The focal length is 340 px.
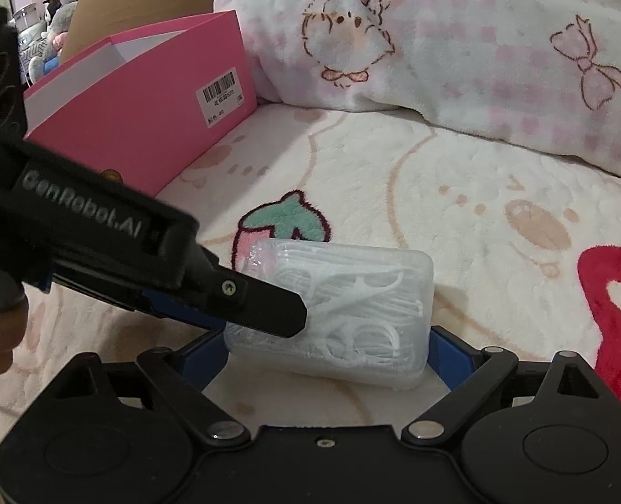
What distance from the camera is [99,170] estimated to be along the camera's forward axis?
208 mm

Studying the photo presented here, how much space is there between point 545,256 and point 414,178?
3.97 inches

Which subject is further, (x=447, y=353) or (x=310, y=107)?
(x=310, y=107)

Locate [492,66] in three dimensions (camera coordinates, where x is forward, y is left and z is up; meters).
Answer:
(0.205, -0.138, 0.144)

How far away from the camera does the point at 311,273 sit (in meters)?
0.14

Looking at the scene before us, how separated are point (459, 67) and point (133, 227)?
0.26m

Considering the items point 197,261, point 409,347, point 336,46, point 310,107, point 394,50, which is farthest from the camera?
point 310,107

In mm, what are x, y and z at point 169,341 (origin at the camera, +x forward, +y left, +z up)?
(168, 76, -48)

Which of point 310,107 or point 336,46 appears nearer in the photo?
point 336,46

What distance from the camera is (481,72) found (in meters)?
0.21

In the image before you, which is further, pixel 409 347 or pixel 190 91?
pixel 190 91

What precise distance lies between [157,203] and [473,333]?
142 mm

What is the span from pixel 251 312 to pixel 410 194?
5.46 inches

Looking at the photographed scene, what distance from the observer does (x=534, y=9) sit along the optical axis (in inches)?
6.61

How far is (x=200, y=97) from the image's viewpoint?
257 millimetres

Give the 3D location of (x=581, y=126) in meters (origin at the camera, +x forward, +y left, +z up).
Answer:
(0.183, -0.203, 0.097)

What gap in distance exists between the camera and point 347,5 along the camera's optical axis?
236 mm

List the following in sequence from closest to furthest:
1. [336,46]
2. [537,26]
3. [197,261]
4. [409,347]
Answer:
[197,261], [409,347], [537,26], [336,46]

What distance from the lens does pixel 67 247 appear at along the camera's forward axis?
0.07 m

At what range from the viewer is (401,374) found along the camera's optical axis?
0.12 meters

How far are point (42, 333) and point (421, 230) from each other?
264 millimetres

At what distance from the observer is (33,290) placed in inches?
8.15

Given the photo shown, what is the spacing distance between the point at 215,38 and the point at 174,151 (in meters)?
0.10
